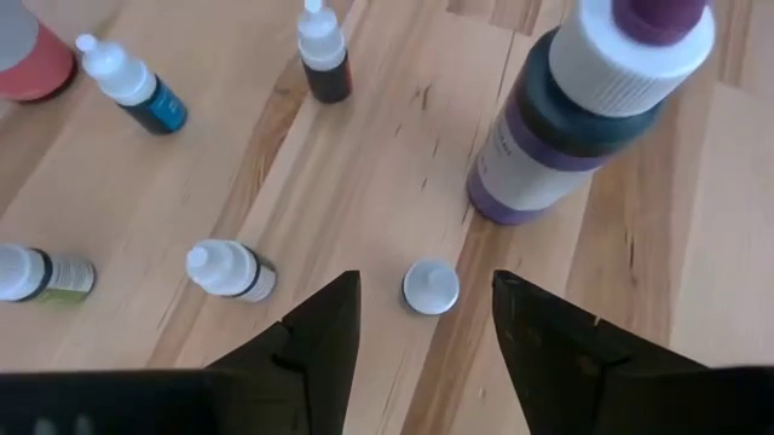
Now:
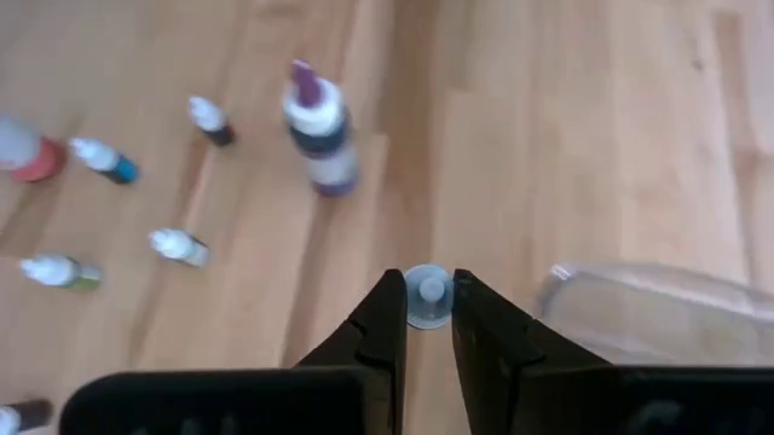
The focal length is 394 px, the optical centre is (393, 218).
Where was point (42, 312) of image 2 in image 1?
out of view
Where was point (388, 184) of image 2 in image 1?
[599, 223]
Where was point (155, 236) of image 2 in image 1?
[192, 254]
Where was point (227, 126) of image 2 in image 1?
[346, 67]
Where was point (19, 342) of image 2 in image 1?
out of view
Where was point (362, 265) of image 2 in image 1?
hidden
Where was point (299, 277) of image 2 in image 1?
[425, 360]
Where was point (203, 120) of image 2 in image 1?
[316, 46]
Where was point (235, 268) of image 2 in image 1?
hidden
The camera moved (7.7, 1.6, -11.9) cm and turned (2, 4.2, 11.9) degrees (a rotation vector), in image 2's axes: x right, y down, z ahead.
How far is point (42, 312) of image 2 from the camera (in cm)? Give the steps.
Match in image 1: out of view, so can't triangulate
Depth ≈ 25.4 cm
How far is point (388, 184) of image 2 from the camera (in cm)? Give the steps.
Match in image 1: (599, 223)
Lens distortion: small
With the camera's turn undone = (599, 223) rotated by (-2, -4.2, -11.9) degrees = (562, 198)
Parallax in x = 562 − 388 = 174 px
Pixels from centre = 562 − 393 = 169 px
Depth = (focal length × move right − pixels from centre × move ahead) ÷ parallax = (394 × 7.7 − 169 × (-11.9)) ÷ 174 = (3033.8 − (-2011.1)) ÷ 174 = 5044.9 ÷ 174 = 29.0 cm
